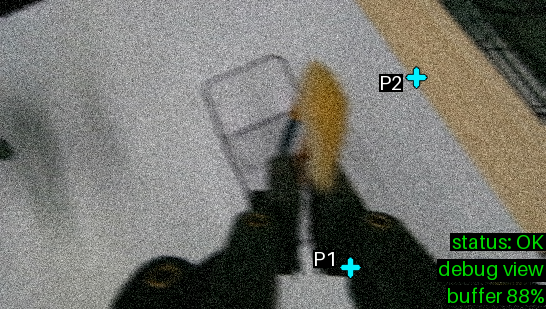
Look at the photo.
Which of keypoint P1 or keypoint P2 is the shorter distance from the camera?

keypoint P1

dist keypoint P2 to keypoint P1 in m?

0.31

